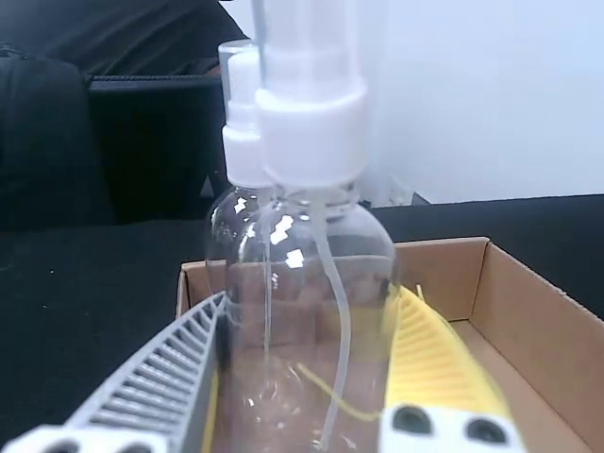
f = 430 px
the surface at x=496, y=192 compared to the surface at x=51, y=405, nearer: surface at x=51, y=405
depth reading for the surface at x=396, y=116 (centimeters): 142
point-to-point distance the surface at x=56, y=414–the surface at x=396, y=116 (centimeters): 138
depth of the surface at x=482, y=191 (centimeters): 106
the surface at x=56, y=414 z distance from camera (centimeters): 19
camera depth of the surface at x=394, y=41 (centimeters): 138
